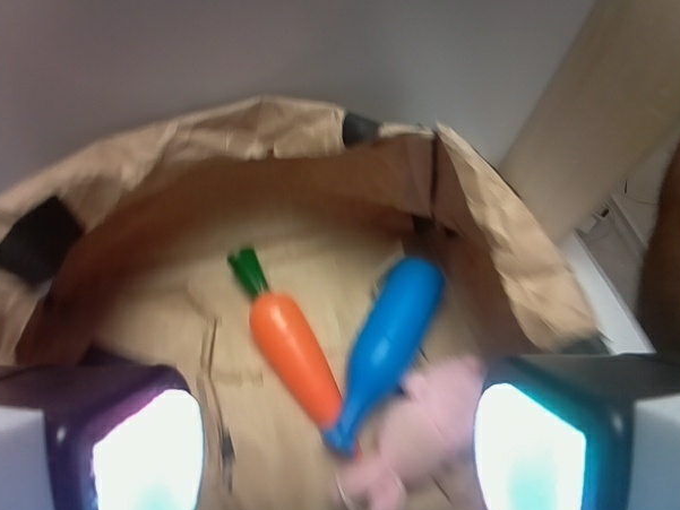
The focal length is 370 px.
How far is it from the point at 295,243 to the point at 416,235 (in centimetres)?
8.2

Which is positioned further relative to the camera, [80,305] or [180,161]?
[80,305]

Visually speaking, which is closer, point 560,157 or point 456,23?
point 456,23

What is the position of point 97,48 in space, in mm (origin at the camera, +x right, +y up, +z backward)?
(-106, 91, -151)

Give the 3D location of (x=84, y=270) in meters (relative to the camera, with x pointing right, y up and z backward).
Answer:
(-0.150, -0.009, -0.209)

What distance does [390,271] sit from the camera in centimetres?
23.4

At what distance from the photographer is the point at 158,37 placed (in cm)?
15.6

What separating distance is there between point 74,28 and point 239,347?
0.577 ft

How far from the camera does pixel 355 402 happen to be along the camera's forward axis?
0.195m

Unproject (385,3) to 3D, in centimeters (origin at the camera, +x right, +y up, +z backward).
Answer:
(2.2, 11.8, -17.2)

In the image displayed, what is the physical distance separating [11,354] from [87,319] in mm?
79

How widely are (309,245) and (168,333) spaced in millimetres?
103

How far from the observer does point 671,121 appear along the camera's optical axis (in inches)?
6.67

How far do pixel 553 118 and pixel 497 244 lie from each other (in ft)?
0.451

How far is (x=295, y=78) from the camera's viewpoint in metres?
0.191

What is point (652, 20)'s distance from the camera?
163 mm

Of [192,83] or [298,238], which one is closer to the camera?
[192,83]

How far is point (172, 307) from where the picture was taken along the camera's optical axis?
0.734ft

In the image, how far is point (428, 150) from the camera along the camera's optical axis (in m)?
0.168

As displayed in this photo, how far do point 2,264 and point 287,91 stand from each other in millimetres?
151

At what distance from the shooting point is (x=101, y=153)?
15.4 cm
